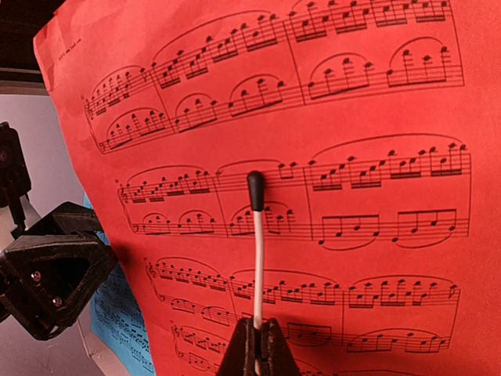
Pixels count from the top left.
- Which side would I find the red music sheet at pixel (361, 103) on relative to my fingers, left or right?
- Right.
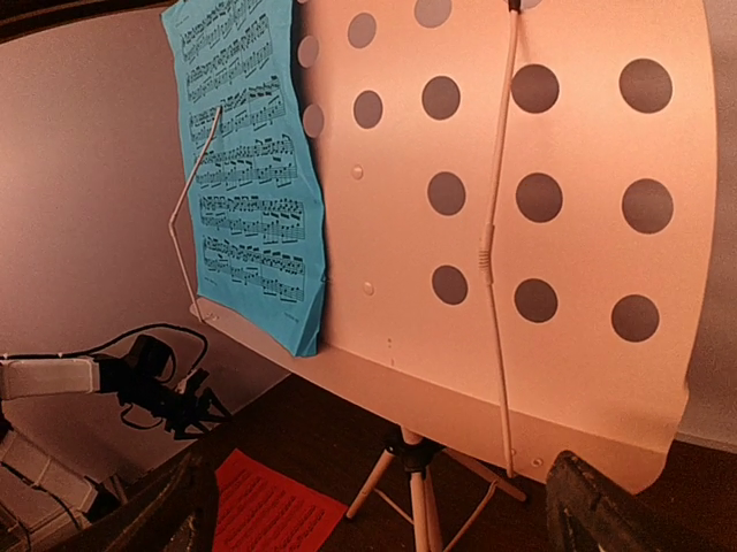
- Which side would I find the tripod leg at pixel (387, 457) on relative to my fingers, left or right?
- Right.
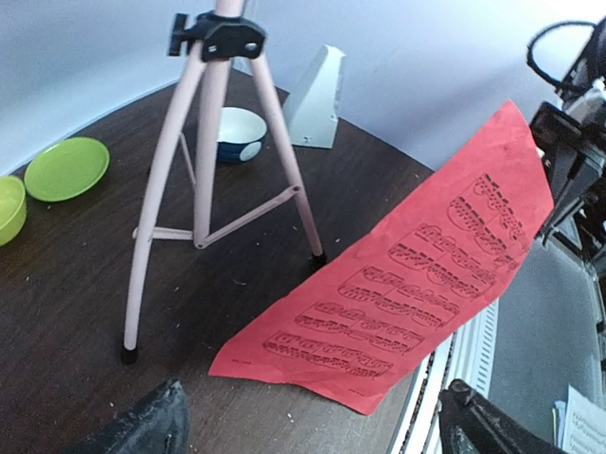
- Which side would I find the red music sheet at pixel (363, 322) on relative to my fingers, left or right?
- Right.
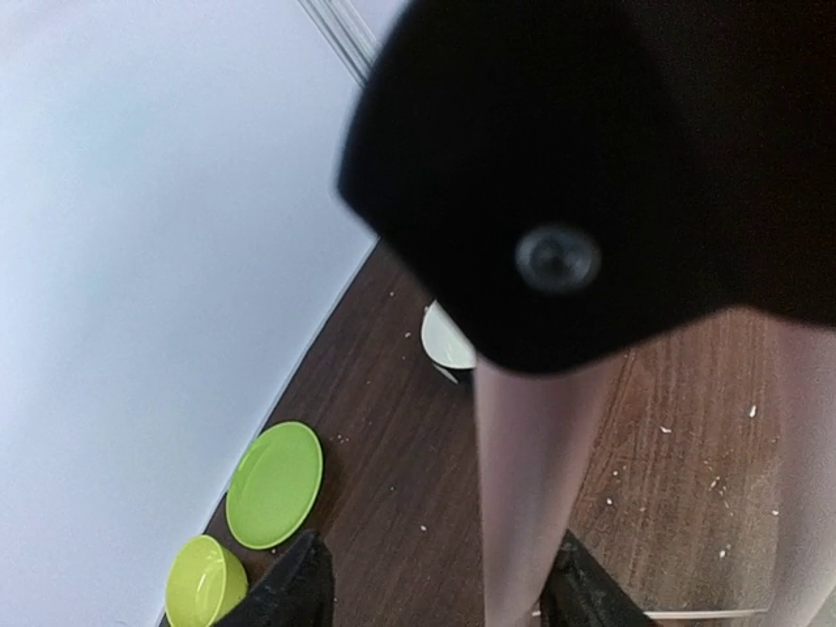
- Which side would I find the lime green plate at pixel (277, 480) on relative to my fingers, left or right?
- Left.
